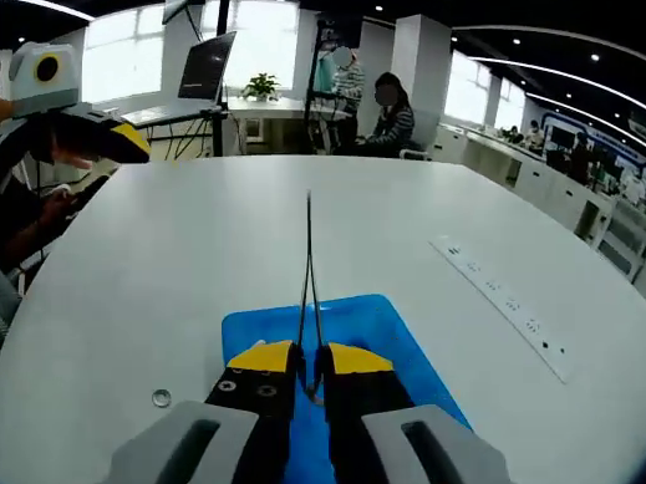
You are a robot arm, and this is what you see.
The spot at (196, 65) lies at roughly 2.2 ft from the camera.
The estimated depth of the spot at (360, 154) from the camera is 6.6 ft.
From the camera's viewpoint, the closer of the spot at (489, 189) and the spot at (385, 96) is the spot at (489, 189).
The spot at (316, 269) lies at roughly 1.0 ft from the camera.
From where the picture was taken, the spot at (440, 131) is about 9.6 ft away.
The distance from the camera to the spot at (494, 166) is 8.6 ft.
